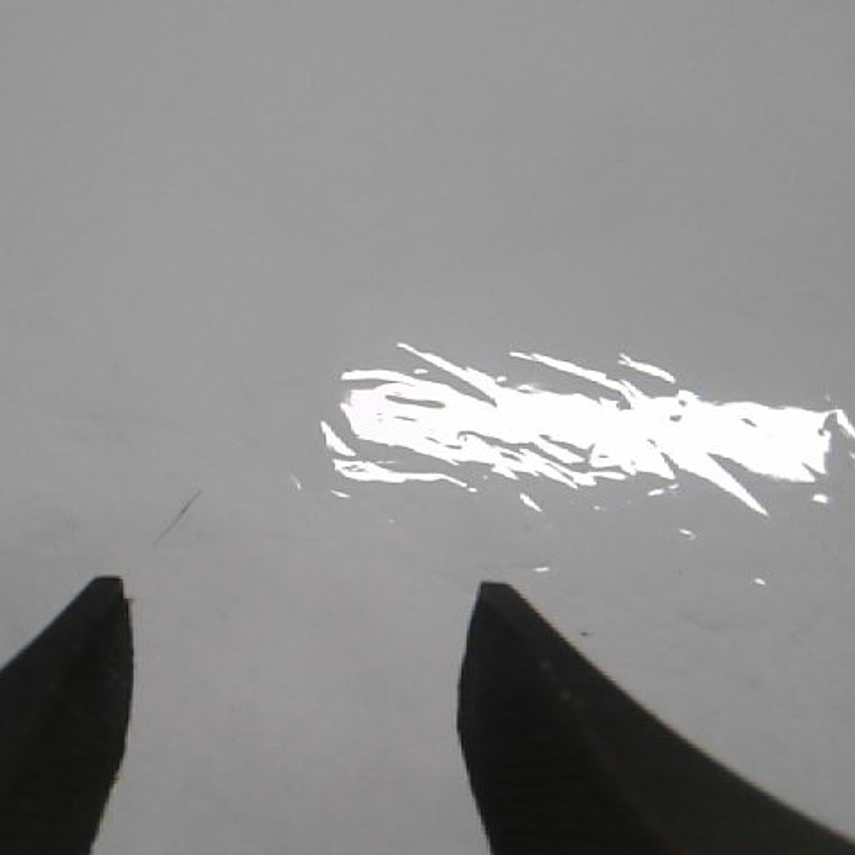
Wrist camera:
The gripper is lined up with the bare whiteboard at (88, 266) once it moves six centimetres left and two centimetres up.
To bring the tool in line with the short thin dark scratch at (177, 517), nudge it left.
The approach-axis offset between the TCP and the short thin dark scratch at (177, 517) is ten centimetres.
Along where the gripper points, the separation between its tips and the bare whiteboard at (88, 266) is fifteen centimetres.
